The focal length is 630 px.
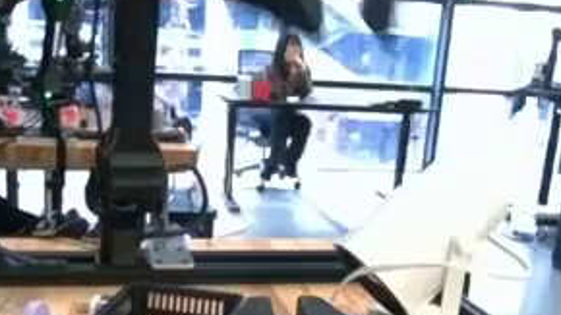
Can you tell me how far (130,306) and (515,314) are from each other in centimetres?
274.9

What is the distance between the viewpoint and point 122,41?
25.52 inches

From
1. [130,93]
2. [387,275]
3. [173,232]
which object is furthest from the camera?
[173,232]

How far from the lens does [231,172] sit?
3966 millimetres

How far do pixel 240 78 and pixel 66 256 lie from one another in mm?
3400

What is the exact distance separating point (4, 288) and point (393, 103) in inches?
164.79

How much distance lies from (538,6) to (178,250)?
15.807 feet

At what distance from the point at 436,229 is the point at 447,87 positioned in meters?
4.500

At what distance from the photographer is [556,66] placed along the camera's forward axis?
4.009 m

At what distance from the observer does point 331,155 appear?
4.627 m

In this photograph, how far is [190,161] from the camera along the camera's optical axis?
1.513m

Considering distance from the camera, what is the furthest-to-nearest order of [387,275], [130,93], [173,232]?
[173,232] > [130,93] > [387,275]

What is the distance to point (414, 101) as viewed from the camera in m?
4.753

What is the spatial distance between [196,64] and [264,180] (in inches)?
35.57

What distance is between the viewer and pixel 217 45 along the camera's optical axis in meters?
4.275

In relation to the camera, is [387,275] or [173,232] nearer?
[387,275]

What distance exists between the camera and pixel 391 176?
186.40 inches

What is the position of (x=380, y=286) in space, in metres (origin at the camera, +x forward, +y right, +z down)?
(0.626, 0.098, 0.130)

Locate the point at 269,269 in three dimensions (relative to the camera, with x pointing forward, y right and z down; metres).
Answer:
(0.767, -0.014, 0.139)

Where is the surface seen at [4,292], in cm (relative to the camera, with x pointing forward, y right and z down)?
(66.0, -30.5, 14.9)

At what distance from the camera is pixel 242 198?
4018 mm

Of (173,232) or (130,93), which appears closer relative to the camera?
(130,93)
